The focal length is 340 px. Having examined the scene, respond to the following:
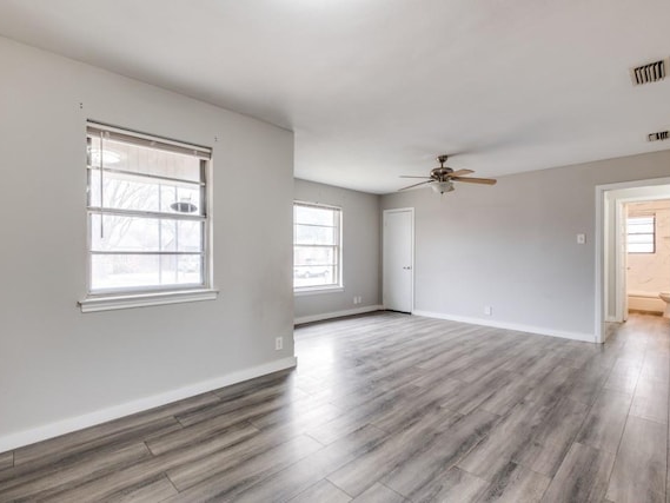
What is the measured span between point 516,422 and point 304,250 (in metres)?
4.18

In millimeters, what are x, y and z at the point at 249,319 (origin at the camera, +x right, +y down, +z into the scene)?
(-826, 655, 3239)

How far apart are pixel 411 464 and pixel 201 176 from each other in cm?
271

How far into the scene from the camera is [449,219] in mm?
6183

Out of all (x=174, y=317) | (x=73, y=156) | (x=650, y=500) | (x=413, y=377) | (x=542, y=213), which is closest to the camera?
(x=650, y=500)

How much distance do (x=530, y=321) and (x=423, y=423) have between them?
367 cm

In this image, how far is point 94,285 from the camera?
95.5 inches

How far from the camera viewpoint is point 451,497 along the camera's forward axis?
1.72 m

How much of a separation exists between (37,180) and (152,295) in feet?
3.45

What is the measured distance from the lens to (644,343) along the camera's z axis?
468cm

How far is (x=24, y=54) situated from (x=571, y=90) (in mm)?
3849

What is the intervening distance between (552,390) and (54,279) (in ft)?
13.2

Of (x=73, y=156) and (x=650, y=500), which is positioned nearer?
(x=650, y=500)

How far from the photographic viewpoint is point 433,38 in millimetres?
2044

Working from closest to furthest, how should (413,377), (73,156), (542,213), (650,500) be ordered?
(650,500)
(73,156)
(413,377)
(542,213)

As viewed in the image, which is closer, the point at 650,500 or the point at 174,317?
the point at 650,500

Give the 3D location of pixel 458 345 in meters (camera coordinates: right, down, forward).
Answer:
(1.61, 1.23, 4.48)

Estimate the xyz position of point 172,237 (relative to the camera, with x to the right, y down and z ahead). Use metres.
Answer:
(-1.38, -0.12, 2.84)

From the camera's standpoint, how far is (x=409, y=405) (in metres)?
2.72

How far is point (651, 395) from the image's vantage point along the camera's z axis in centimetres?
299

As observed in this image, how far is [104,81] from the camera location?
2.41 m

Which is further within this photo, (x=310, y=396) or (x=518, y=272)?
(x=518, y=272)

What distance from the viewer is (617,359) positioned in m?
3.95
